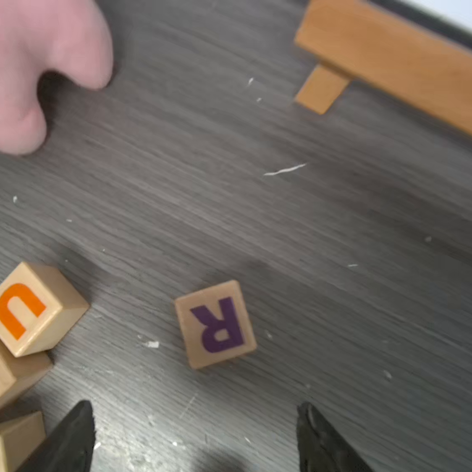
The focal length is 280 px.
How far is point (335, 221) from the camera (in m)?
0.154
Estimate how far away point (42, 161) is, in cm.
17.1
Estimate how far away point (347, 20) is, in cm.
11.0
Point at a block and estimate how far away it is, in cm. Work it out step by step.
Location: (212, 312)
Edge pixels: (183, 334), (247, 315)
Size in the image = √((247 − 183)² + (334 − 315)²) = 67 px
Actual size ≈ 2.9 cm
Distance from the camera = focal length × actual size / size in the image = 280 × 2.9 / 67 = 12.1 cm
